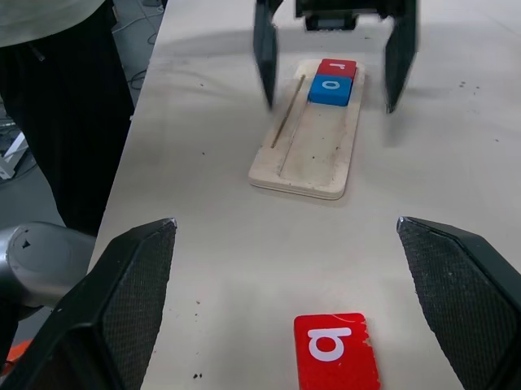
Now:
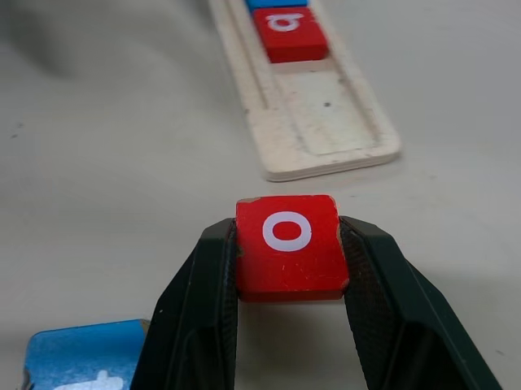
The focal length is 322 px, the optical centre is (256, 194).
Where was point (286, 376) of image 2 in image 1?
out of view
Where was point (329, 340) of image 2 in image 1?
out of view
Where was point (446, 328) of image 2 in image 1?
on the gripper
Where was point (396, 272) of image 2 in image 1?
on the gripper
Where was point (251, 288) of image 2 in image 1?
on the gripper
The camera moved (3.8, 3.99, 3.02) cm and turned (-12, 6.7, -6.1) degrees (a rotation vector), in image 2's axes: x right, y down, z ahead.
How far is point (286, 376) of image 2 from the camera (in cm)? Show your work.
Same point in image 1: out of view, so can't triangulate
Depth by eye ≈ 8.4 cm
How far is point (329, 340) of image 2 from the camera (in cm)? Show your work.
Same point in image 1: out of view, so can't triangulate
Depth by eye ≈ 9.1 cm
